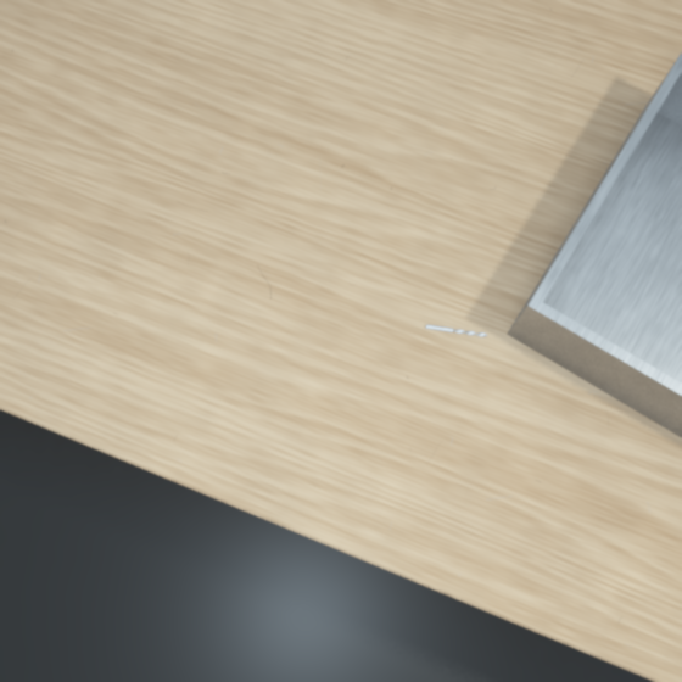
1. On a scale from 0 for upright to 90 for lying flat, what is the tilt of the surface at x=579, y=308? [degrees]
90
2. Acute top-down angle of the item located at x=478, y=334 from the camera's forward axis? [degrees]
78
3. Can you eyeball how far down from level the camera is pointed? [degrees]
76
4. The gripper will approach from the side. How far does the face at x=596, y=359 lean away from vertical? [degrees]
0
